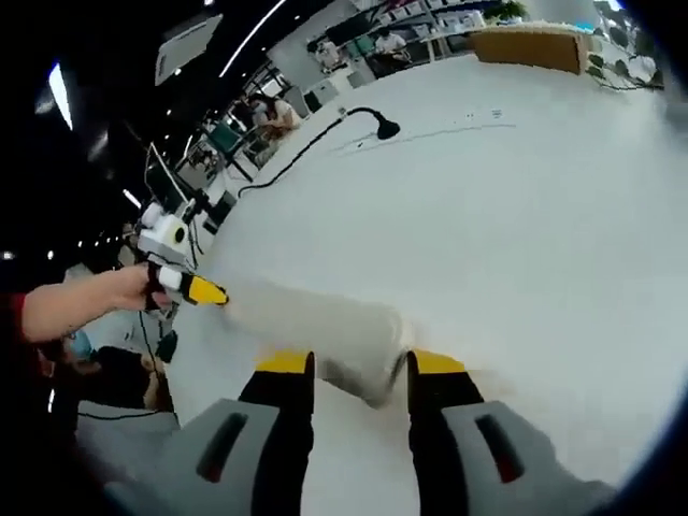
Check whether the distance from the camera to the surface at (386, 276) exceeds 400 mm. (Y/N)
N

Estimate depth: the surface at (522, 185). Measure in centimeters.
15.1 cm.

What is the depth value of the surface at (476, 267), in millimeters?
It's about 141 mm away.

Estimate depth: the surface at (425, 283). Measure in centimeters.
15.8 cm from the camera.

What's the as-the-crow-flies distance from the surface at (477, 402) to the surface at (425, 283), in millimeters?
I get 102 mm.

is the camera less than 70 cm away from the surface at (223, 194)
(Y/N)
N

